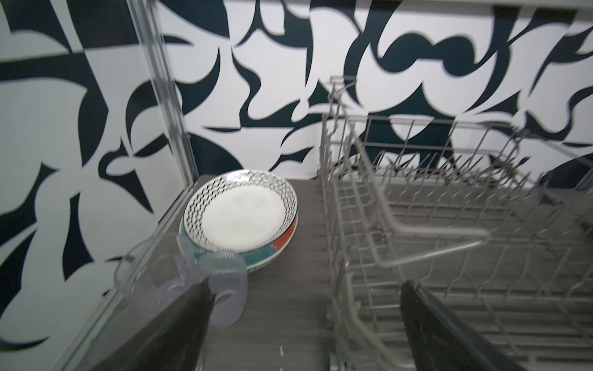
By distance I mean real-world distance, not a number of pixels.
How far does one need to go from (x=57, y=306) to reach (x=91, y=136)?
0.779 ft

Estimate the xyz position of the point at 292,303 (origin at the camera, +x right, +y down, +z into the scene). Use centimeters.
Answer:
(-1.4, 17.7, 31.3)

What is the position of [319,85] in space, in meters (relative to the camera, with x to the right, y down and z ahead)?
(0.041, -0.204, 0.484)

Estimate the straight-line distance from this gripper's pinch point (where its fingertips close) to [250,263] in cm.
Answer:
25.1

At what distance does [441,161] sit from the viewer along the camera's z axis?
599 millimetres

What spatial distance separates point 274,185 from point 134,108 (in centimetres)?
31.1

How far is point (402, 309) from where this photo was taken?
0.093 meters

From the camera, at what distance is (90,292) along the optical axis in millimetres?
337

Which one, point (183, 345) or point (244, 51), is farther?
point (244, 51)

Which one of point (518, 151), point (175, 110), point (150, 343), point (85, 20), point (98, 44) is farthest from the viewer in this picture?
point (518, 151)

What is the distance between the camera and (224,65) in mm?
449

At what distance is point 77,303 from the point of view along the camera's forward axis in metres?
0.318

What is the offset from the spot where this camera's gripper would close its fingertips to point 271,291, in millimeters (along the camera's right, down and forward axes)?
(-48, 115, 230)

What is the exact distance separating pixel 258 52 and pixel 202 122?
20.8 centimetres

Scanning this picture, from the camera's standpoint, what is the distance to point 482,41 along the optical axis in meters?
0.456

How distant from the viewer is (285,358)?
10.23 inches

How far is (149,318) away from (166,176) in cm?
31.5

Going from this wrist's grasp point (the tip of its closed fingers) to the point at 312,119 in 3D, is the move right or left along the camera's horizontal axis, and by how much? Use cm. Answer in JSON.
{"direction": "right", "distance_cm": 2.7}

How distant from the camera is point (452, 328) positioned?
0.210ft

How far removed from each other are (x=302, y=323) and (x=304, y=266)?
8.4 centimetres

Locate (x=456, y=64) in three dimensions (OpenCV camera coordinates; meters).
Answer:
(0.358, -0.248, 0.478)

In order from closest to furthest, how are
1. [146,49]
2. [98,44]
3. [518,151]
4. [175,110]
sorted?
[98,44], [146,49], [175,110], [518,151]

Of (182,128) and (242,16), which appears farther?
(182,128)

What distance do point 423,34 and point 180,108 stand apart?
0.568 meters

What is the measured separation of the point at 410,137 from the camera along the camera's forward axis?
55.7 centimetres

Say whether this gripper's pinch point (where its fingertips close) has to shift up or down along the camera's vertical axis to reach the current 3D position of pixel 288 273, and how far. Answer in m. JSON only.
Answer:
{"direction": "down", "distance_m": 0.100}

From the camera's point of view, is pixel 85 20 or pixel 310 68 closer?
pixel 85 20
